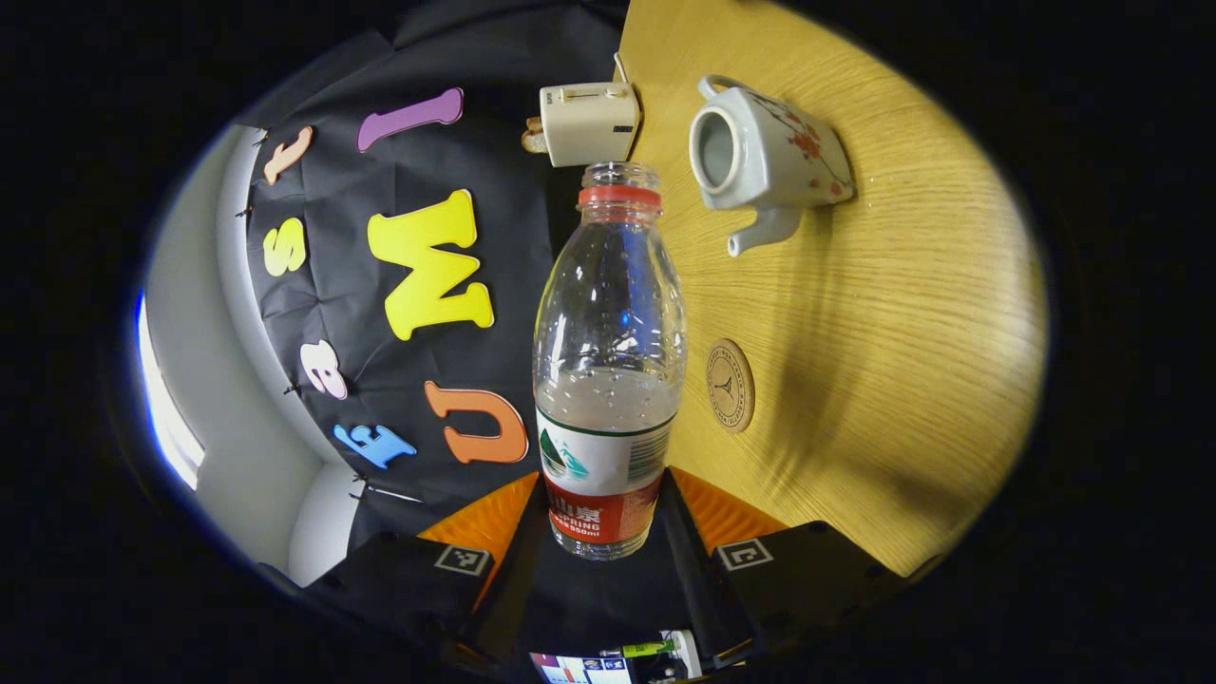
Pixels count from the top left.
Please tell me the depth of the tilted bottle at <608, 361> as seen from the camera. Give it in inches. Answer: That's 3.8 inches.
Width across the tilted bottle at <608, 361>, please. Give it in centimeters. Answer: Close to 5.3 centimeters.
